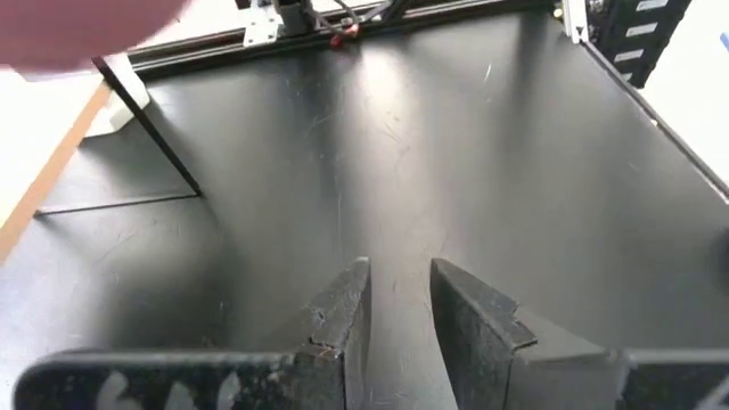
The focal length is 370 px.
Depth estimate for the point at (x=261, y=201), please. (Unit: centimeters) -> 38.4
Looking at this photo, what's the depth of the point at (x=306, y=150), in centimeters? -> 42.1
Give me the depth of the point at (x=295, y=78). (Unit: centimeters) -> 51.0
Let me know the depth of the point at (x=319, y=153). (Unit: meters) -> 0.416
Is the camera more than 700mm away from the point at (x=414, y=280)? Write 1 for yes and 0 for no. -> 0
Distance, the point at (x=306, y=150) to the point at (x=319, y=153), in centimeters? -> 1.6
